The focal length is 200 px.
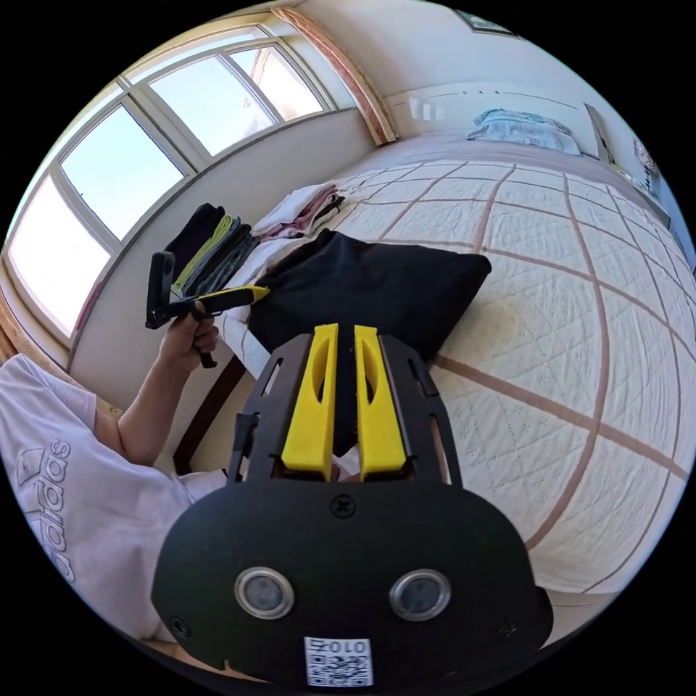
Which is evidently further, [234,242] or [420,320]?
[234,242]

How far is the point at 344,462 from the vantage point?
0.238m

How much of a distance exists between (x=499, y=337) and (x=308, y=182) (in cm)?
153.8

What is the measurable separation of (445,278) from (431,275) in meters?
0.017

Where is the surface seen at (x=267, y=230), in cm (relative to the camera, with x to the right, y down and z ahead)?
(-27.5, -42.2, 57.6)

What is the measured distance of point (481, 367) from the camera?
0.170 metres

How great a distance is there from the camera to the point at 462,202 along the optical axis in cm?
32.2

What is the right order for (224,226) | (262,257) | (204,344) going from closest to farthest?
1. (204,344)
2. (262,257)
3. (224,226)

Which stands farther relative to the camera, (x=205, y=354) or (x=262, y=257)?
(x=262, y=257)

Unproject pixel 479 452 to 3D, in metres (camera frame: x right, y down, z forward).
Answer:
(0.112, 0.082, 0.141)

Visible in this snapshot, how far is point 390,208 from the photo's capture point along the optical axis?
1.392 feet

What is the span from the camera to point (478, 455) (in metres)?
0.140

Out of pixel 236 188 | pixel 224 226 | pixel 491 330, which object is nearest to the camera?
pixel 491 330

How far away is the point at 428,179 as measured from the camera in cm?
45.7

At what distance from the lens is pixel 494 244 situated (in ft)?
0.761

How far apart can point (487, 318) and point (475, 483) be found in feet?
0.537

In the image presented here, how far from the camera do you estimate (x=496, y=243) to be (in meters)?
0.232

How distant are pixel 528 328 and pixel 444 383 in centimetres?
11.1

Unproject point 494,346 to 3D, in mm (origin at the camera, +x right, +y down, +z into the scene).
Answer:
(145, -9, 172)

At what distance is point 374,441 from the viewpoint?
2.60 inches

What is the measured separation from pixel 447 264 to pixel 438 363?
108 millimetres

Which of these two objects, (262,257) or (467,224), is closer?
(467,224)

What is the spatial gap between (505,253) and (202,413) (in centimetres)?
182.9
